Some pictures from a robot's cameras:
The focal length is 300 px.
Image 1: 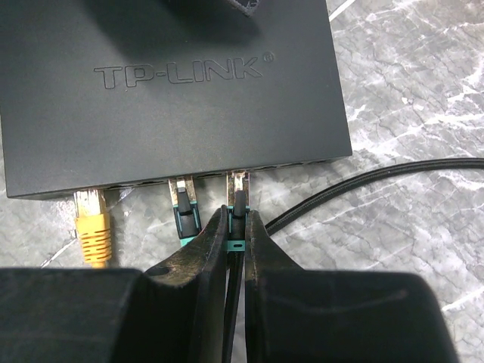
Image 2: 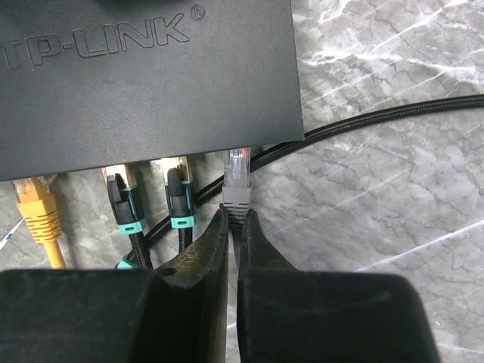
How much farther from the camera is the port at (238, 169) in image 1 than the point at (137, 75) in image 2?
2.4 cm.
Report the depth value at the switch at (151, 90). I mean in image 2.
11.9 cm.
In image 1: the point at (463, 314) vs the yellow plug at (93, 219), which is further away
The point at (463, 314).
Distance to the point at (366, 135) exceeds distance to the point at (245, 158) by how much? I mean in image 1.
3.8 cm.
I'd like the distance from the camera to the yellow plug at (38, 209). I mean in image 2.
14.1 cm.
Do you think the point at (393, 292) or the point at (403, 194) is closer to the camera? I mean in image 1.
The point at (393, 292).
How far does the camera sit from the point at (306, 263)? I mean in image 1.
16.6 cm.
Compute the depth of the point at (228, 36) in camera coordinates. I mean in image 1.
14.4 cm.
